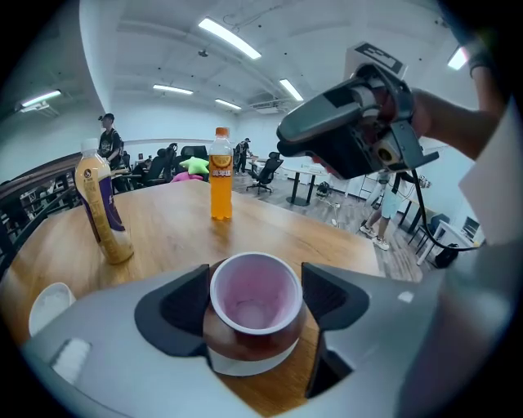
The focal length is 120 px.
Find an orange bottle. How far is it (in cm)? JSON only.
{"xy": [221, 153], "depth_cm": 27.5}
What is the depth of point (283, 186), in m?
4.285
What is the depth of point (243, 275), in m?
0.122
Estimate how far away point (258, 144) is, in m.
5.647
